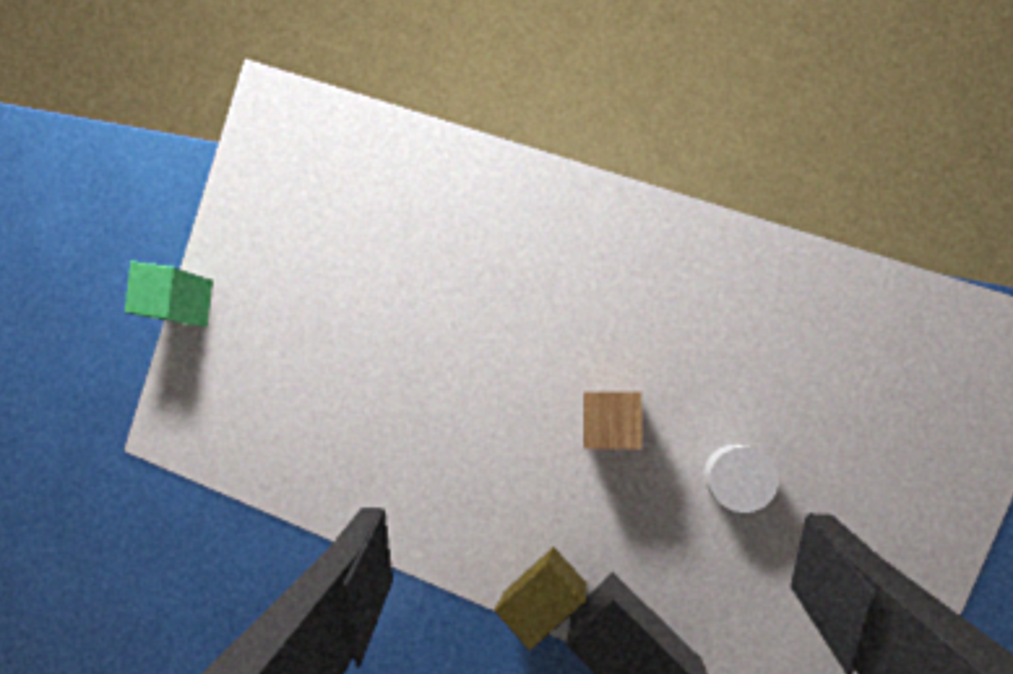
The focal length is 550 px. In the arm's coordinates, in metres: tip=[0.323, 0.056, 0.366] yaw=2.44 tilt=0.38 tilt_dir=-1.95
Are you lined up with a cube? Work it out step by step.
Cube: pixel (613, 420)
Going straight down, the gripper lands at: (603, 449)
Gap right in the image ≈ 0.007 m
Gap up in the image ≈ 0.023 m
Image right, in the arm's axes = (cos(yaw), sin(yaw)) = (cos(2.44), sin(2.44)) = (-0.764, 0.645)
Image up, in the arm's axes = (-sin(yaw), cos(yaw)) = (-0.645, -0.764)
Move = gap right × image right + gap up × image up = 0.007 × (-0.764, 0.645) + 0.023 × (-0.645, -0.764) = (-0.020, -0.013) m
Goal = tip + move = (0.323, 0.056) + (-0.020, -0.013) = (0.303, 0.043) m
Distance to move = √((-0.020)² + (-0.013)²) = 0.024 m
Lined up (within 0.02 m)? 0.024 ≥ 0.02, so no
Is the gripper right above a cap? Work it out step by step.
Cap: pixel (740, 477)
Going straight down, the gripper lands at: (603, 449)
Gap right in the image ≈ 0.094 m
Gap up in the image ≈ -0.016 m
Image right, in the arm's axes = (cos(yaw), sin(yaw)) = (cos(2.44), sin(2.44)) = (-0.764, 0.645)
Image up, in the arm's axes = (-sin(yaw), cos(yaw)) = (-0.645, -0.764)
Move = gap right × image right + gap up × image up = 0.094 × (-0.764, 0.645) + (-0.016) × (-0.645, -0.764) = (-0.061, 0.073) m
Goal = tip + move = (0.323, 0.056) + (-0.061, 0.073) = (0.262, 0.129) m
Distance to move = √((-0.061)² + 0.073²) = 0.095 m
Lined up (within 0.02 m)? 0.095 ≥ 0.02, so no
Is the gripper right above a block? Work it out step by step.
Block: pixel (542, 599)
Going straight down, the gripper lands at: (603, 449)
Gap right in the image ≈ -0.040 m
Gap up in the image ≈ -0.102 m
Image right, in the arm's axes = (cos(yaw), sin(yaw)) = (cos(2.44), sin(2.44)) = (-0.764, 0.645)
Image up, in the arm's axes = (-sin(yaw), cos(yaw)) = (-0.645, -0.764)
Move = gap right × image right + gap up × image up = -0.040 × (-0.764, 0.645) + (-0.102) × (-0.645, -0.764) = (0.096, 0.052) m
Goal = tip + move = (0.323, 0.056) + (0.096, 0.052) = (0.419, 0.108) m
Distance to move = √(0.096² + 0.052²) = 0.109 m
Lined up (within 0.02 m)? 0.109 ≥ 0.02, so no
